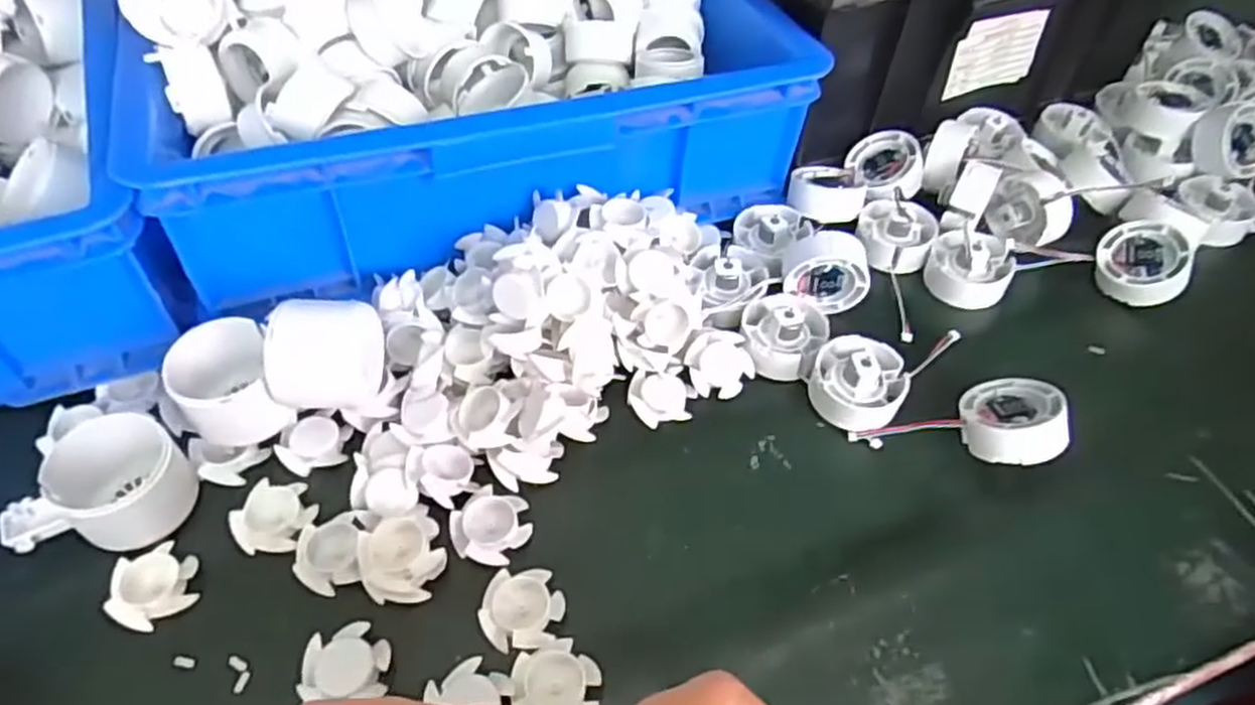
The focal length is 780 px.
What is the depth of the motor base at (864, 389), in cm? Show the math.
Edges: (806, 383), (910, 383)
True size: about 6.3 cm
Apparent size = 910 - 806 = 104 px
Depth = focal length * true size / apparent size = 780 * 6.3 / 104 = 47.2 cm
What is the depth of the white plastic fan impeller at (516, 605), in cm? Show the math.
Edges: (478, 611), (565, 611)
True size: about 4.4 cm
Apparent size = 565 - 478 = 87 px
Depth = focal length * true size / apparent size = 780 * 4.4 / 87 = 39.4 cm
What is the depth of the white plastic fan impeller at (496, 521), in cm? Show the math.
Edges: (449, 526), (532, 526)
True size: about 4.4 cm
Apparent size = 532 - 449 = 83 px
Depth = focal length * true size / apparent size = 780 * 4.4 / 83 = 41.3 cm
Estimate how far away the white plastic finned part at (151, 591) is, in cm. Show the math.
Edges: (104, 601), (197, 601)
True size: about 4.6 cm
Apparent size = 197 - 104 = 93 px
Depth = focal length * true size / apparent size = 780 * 4.6 / 93 = 38.6 cm
